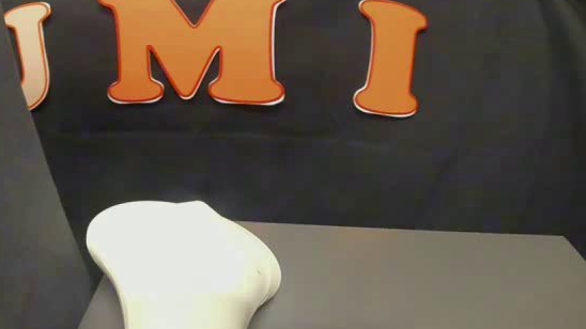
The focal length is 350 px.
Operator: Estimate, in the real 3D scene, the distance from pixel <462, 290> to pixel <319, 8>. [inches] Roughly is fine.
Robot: 27 inches.
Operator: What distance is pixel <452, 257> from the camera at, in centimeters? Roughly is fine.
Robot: 30 centimeters.
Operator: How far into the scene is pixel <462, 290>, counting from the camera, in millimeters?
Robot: 251 millimeters.
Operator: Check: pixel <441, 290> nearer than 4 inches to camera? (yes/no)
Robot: No.
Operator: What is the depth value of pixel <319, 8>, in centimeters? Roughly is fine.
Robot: 73 centimeters.
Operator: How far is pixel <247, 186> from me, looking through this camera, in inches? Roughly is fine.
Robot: 34 inches.
